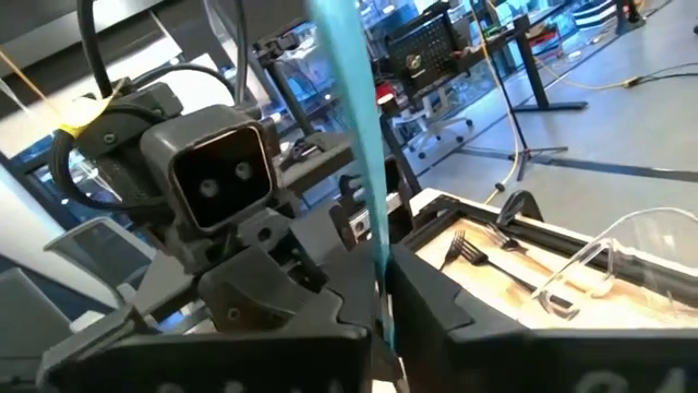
In the comparison between the point at (513,170) and the point at (543,118), the closer to the camera is the point at (513,170).
A straight line from the point at (28,344) to the point at (513,170) would be 2.77 metres long.
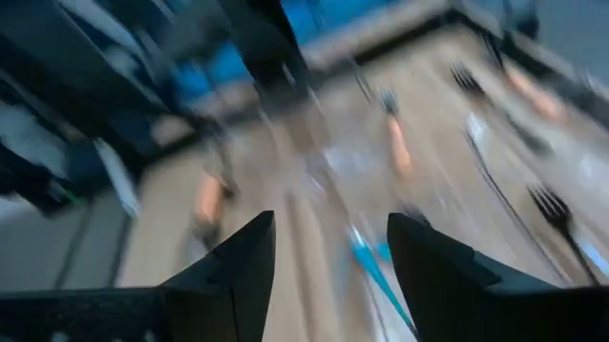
In the comparison between the point at (585,103) and the point at (558,264), the closer to the camera is the point at (558,264).
A straight line from the point at (280,146) to the point at (461,73) would be 0.34 metres long.
